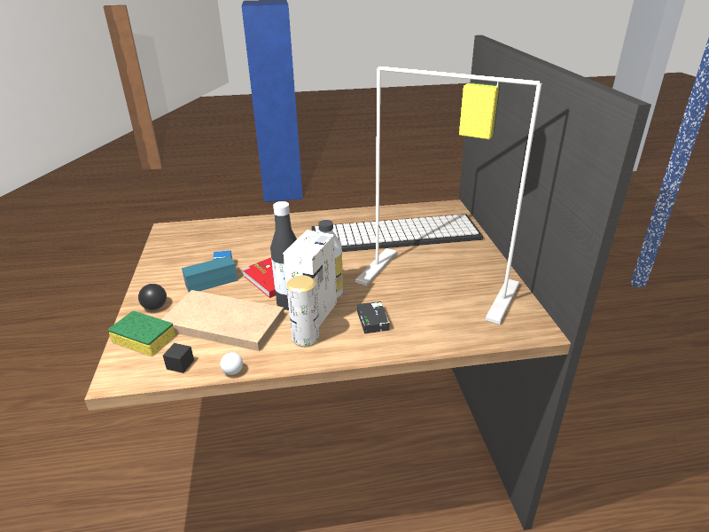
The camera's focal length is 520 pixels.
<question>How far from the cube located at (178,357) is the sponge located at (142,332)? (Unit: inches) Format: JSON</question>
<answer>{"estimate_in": 4.6}</answer>
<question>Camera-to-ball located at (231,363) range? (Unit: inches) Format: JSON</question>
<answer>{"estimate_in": 36.0}</answer>
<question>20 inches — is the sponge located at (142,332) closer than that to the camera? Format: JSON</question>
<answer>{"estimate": false}</answer>
